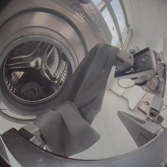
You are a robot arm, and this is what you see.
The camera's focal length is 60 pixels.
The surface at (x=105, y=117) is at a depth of 30.6 in.
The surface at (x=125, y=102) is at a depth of 73.8 in.
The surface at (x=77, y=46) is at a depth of 7.4 in.
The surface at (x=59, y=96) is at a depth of 12.6 in.
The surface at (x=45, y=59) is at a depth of 14.3 in.
